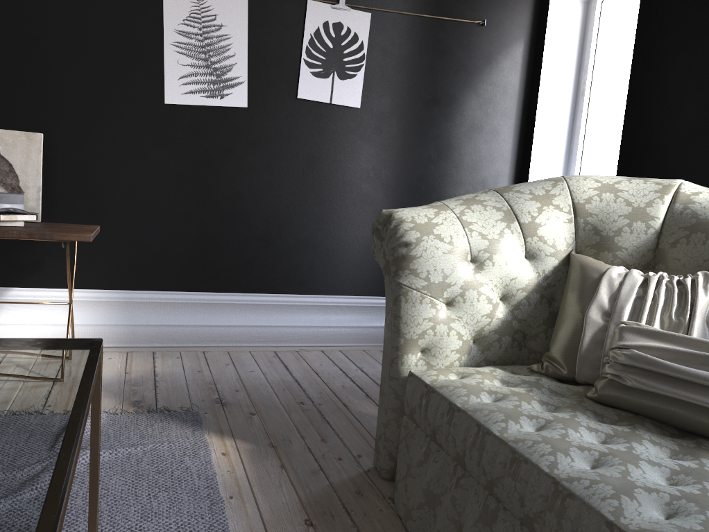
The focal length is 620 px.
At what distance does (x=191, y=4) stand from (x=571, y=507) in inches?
128

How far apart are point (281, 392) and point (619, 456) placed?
1892 mm

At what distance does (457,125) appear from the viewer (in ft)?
13.4

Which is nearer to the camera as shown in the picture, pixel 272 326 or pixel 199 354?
pixel 199 354

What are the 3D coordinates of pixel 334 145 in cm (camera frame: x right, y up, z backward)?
(-13, 75, -384)

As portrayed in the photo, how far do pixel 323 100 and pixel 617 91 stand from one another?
1.87 metres

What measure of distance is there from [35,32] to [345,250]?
2.08 m

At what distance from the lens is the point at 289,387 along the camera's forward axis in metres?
3.08

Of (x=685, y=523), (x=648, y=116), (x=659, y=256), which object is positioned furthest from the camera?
(x=648, y=116)

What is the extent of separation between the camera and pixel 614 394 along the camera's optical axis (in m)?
1.68

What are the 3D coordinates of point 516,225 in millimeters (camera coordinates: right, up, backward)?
(583, 145, -2217)

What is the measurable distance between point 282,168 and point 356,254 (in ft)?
2.39

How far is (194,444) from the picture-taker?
2297 millimetres

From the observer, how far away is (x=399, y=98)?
394 cm

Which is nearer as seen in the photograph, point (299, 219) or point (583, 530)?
point (583, 530)

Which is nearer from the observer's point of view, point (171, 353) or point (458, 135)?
point (171, 353)

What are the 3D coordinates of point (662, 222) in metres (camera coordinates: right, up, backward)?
(1.09, 0.15, -2.17)

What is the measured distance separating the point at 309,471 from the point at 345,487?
161mm

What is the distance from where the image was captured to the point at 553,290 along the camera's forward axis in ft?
7.31

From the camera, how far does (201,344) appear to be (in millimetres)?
3703

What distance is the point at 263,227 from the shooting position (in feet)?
12.4

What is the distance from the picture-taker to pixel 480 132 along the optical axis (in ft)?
13.6

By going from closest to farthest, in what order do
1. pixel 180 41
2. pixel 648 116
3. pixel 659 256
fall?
1. pixel 659 256
2. pixel 648 116
3. pixel 180 41
